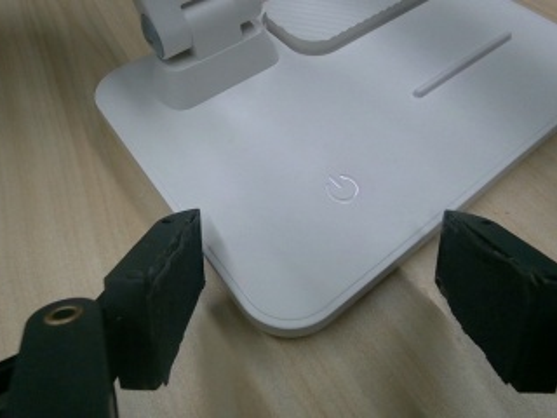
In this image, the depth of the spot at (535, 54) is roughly 142 mm.
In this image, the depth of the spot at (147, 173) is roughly 120 mm.
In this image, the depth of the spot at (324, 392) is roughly 95 mm.
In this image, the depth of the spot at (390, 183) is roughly 114 mm.
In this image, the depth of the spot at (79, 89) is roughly 169 mm.
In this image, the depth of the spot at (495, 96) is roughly 131 mm.
